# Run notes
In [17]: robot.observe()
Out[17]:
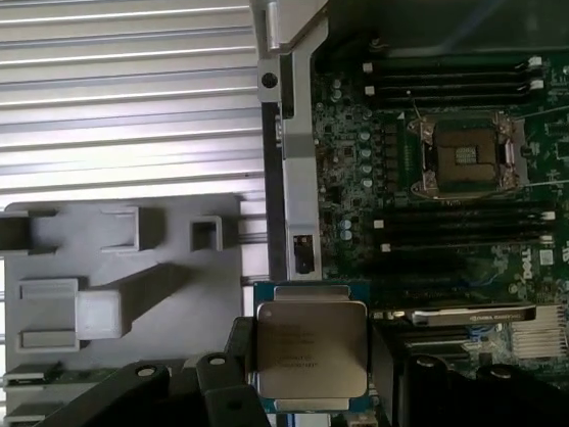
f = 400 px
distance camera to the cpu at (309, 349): 14 cm
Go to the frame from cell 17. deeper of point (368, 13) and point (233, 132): Point (233, 132)
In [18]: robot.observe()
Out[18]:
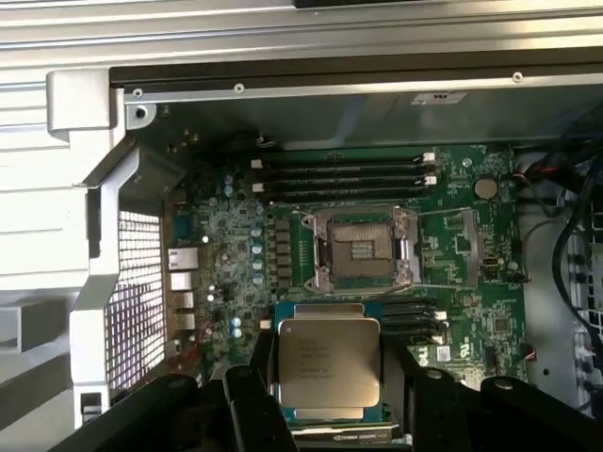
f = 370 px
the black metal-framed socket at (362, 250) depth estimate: 33 cm
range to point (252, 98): 18 cm
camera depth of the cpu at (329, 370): 14 cm
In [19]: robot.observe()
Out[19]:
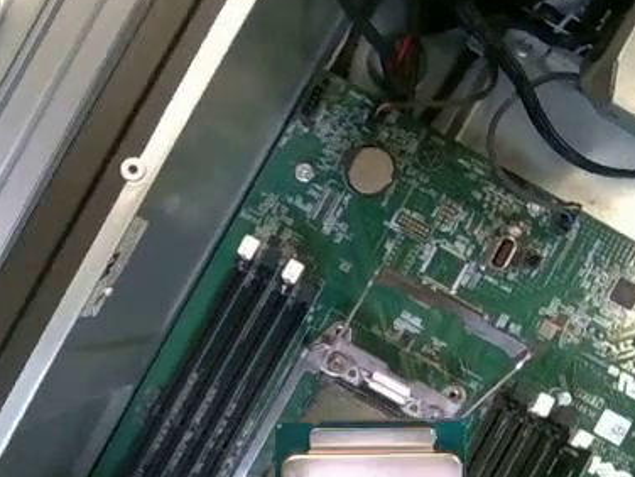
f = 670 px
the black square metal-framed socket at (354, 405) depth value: 28 cm
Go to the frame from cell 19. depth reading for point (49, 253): 14 cm
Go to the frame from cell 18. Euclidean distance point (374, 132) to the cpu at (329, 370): 21 cm
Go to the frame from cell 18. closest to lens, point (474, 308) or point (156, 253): Point (156, 253)
